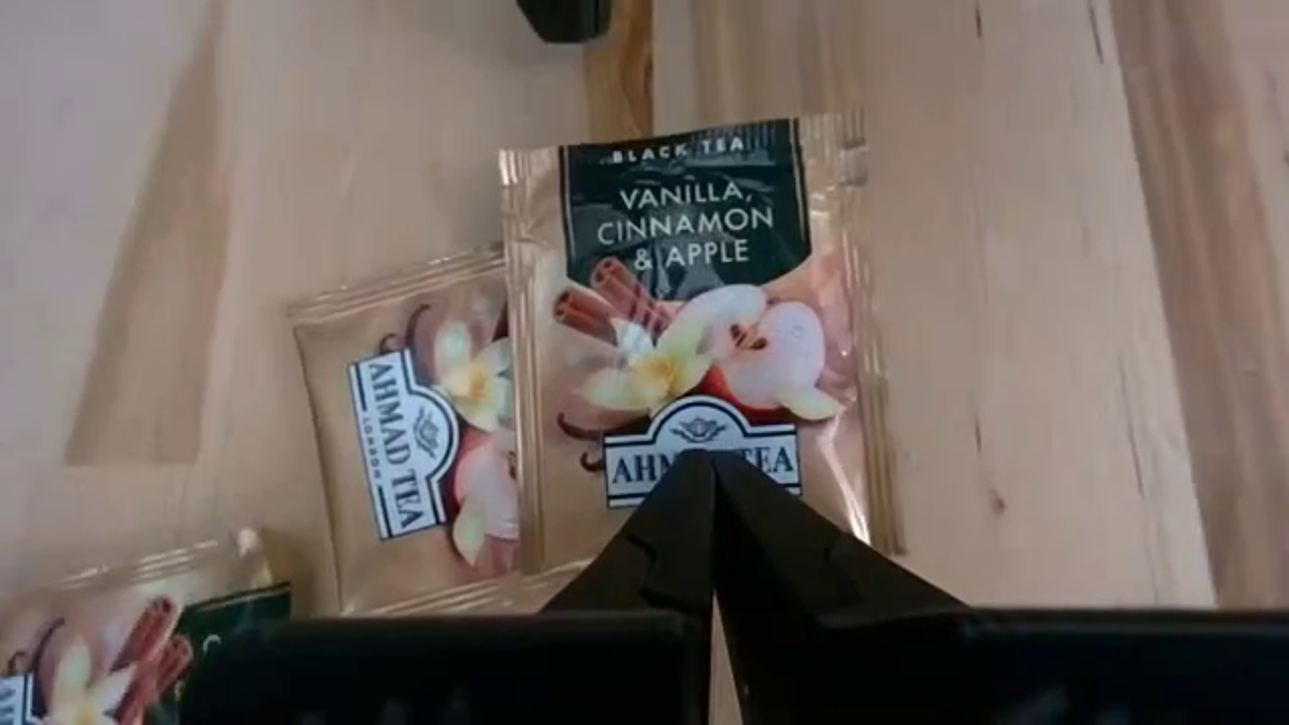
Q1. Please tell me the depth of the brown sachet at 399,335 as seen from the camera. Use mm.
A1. 114

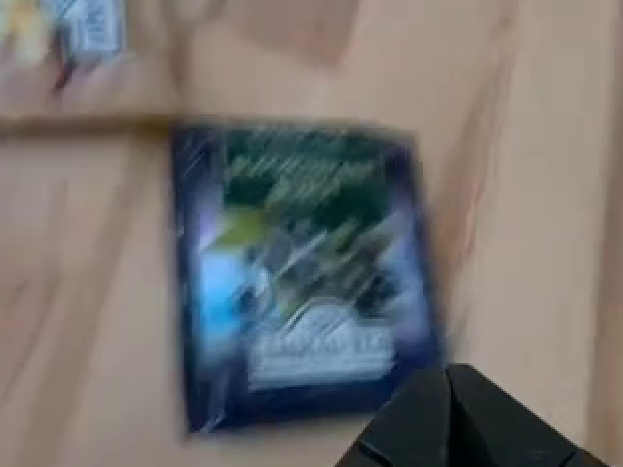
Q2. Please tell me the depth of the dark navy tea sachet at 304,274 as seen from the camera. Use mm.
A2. 151

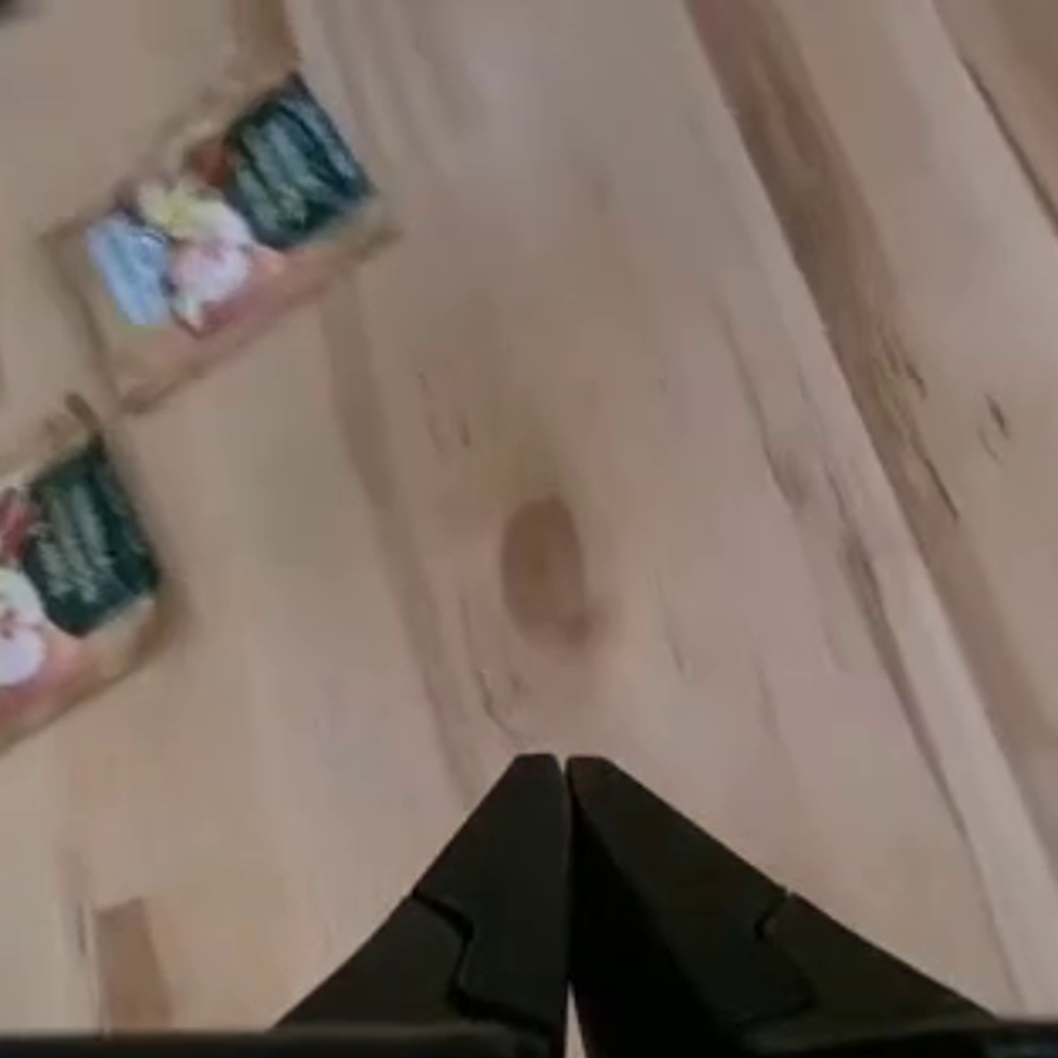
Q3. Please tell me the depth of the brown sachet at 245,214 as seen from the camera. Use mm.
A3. 257

